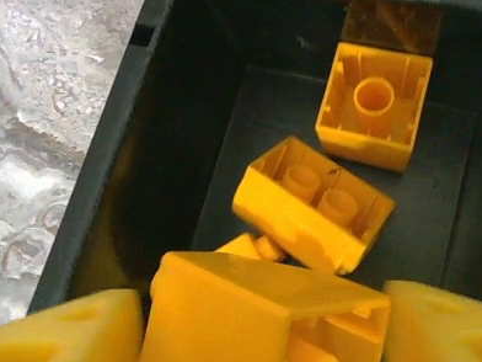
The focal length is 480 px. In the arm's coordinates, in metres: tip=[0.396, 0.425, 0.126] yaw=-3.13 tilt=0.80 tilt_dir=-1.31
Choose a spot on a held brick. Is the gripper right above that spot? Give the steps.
Held brick: at (229, 304)
Spot straight below the gripper: (260, 309)
Error right in the image ≈ 0.001 m
Error up in the image ≈ 0.002 m
Image right, in the arm's axes = (cos(yaw), sin(yaw)) = (cos(-3.13), sin(-3.13)) = (-1.000, -0.012)
Image up, in the arm's axes = (-sin(yaw), cos(yaw)) = (0.012, -1.000)
Move = error right × image right + error up × image up = 0.001 × (-1.000, -0.012) + 0.002 × (0.012, -1.000) = (-0.001, -0.002) m
New position = tip + move = (0.396, 0.425) + (-0.001, -0.002) = (0.395, 0.423) m
Length of the move = √((-0.001)² + (-0.002)²) = 0.002 m
Lined up (within 0.02 m)? 0.002 < 0.02, so yes
